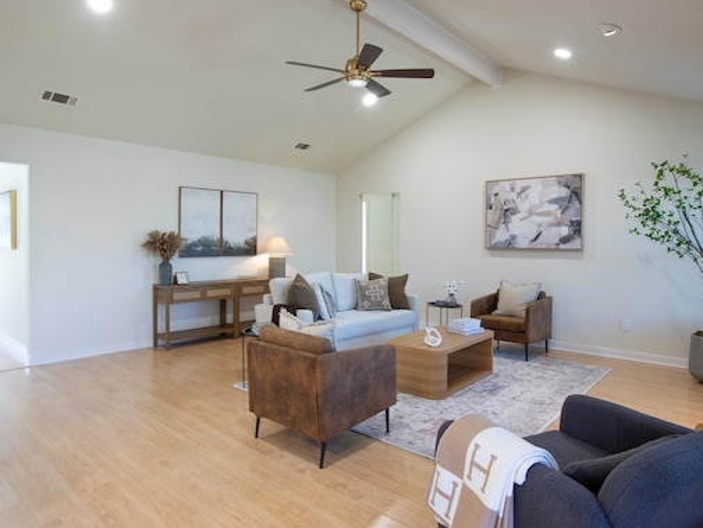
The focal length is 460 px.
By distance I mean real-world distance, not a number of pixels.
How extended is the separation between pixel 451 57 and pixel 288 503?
15.3ft

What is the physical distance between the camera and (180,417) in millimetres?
3467

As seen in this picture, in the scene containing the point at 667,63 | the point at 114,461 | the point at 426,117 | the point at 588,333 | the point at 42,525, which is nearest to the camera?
the point at 42,525

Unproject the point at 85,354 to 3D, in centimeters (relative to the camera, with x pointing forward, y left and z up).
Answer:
(519, 307, -104)

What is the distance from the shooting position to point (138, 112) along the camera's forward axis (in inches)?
197

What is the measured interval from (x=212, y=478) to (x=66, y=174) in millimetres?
4040

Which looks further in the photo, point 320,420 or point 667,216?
point 667,216

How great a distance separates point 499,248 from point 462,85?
90.8 inches

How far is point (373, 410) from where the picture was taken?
303cm

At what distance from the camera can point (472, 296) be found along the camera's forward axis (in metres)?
6.53

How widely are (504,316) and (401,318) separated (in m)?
1.21

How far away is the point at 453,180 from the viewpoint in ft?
22.0

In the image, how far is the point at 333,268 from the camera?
822 centimetres

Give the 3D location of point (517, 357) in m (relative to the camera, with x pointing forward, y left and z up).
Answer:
(5.41, -1.91, -1.08)

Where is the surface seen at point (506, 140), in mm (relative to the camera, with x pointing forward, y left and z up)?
(6209, -2017, 1621)

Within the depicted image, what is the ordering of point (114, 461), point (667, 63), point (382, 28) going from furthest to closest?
point (382, 28)
point (667, 63)
point (114, 461)

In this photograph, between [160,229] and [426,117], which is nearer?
[160,229]

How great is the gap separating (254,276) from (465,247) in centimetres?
313

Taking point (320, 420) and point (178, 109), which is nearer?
point (320, 420)

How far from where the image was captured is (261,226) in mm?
7048

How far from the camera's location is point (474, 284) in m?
6.51

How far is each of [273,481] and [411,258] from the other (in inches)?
195

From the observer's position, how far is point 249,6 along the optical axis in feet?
13.1
